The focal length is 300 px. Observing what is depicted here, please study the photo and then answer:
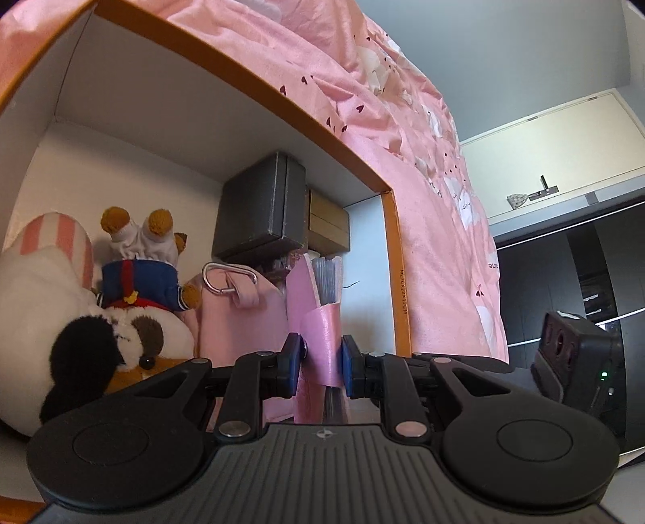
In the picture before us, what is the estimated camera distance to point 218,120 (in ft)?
0.60

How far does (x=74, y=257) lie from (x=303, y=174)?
0.602 feet

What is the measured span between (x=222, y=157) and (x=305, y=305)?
150 millimetres

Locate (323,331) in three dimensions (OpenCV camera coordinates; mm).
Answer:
(0, 29, 135)

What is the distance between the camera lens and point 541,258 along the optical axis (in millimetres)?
1728

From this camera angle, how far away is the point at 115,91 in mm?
134

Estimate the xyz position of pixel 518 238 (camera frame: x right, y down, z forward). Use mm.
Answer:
(1441, -222, 1885)

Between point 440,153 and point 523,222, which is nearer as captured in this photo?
point 440,153

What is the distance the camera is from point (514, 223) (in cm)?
187.3

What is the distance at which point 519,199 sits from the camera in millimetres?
1867

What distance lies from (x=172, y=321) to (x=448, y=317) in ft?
0.97

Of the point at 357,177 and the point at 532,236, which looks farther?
the point at 532,236

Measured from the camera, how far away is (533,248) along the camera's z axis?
5.871ft

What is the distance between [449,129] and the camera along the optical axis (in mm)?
1130

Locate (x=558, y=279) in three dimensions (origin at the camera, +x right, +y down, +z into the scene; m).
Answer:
(1.610, 0.074, 1.602)

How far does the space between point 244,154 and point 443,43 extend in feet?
6.80

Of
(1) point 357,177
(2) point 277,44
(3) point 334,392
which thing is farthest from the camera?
(2) point 277,44

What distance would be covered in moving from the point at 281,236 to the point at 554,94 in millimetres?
2735

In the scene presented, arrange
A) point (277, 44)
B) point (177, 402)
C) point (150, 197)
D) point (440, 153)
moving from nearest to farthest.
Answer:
point (177, 402) → point (150, 197) → point (277, 44) → point (440, 153)

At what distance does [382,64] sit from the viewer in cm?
59.0

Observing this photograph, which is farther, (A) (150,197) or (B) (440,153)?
(B) (440,153)

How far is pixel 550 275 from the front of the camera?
1.65 metres

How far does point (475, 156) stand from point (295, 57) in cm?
233.7
